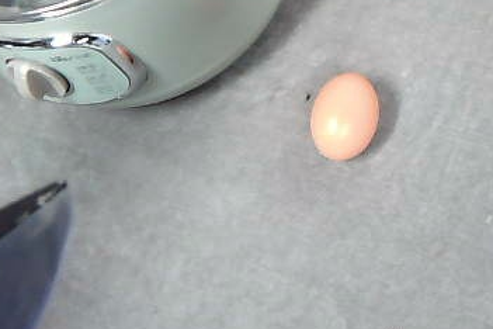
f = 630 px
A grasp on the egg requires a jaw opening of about 42 mm.
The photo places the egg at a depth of 393 mm.
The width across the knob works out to 34 mm.
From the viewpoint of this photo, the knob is 399 mm away.
